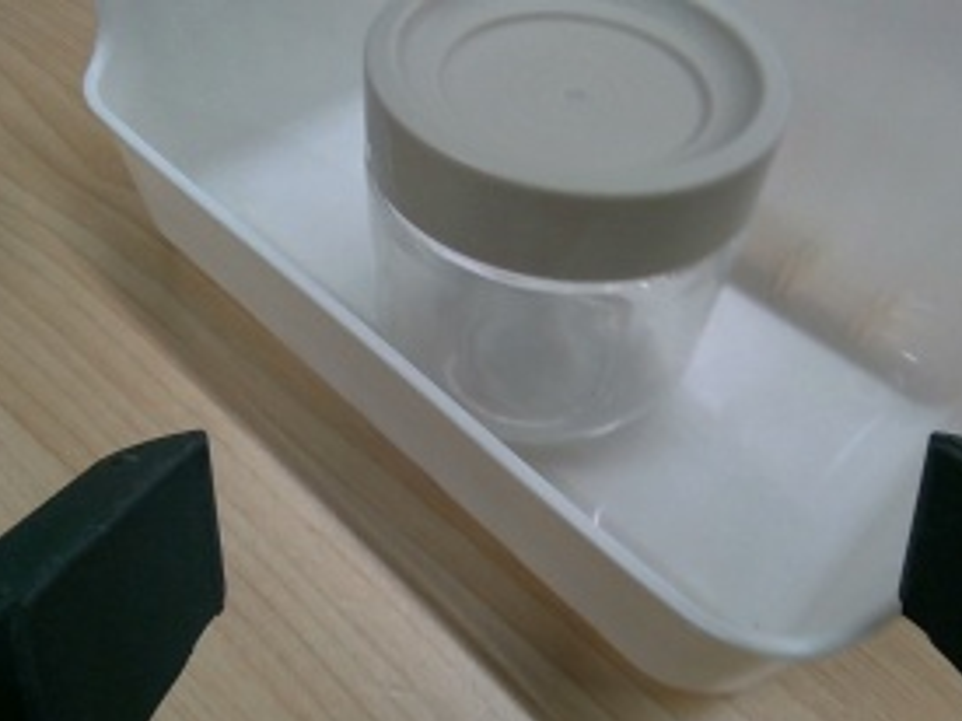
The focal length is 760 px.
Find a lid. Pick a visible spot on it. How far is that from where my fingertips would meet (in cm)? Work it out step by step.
Where the fingertips would meet: pixel (552, 463), depth ≈ 11.2 cm
Lid: pixel (571, 117), depth ≈ 14.1 cm
Forward = object depth - fingertip depth = 14.1 - 11.2 = 2.9 cm
Right of the fingertips ≈ 0.6 cm
Down from the fingertips ≈ -6.3 cm
Total distance = √(forward² + right² + down²) = √(2.9² + 0.6² + (-6.3)²) = 7.0 cm
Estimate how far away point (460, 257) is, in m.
0.14
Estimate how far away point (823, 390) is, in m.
0.21
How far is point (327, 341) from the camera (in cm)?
16.8
